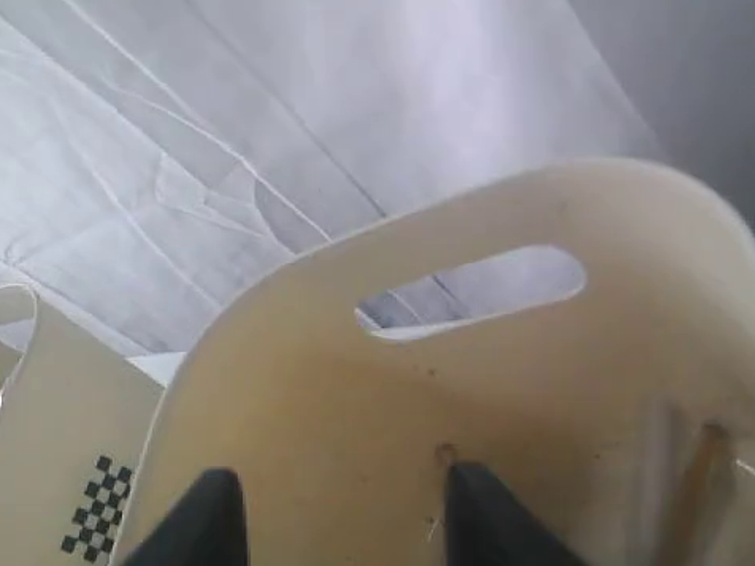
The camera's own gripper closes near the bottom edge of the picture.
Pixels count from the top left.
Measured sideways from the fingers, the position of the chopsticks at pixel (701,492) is 0.144m right.
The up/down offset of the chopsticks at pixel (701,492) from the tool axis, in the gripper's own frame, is 0.084m down.
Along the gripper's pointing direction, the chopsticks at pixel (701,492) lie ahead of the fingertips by 0.150m.
